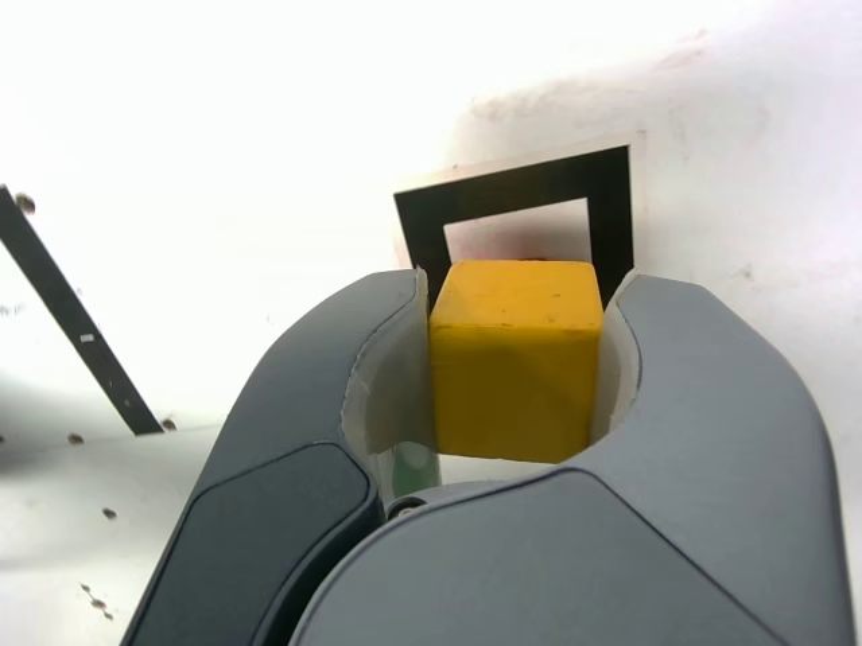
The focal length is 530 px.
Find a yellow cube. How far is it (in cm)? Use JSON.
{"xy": [516, 323], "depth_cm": 11.8}
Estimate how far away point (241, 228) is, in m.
0.24
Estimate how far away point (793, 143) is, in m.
0.20
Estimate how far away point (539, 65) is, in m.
0.20
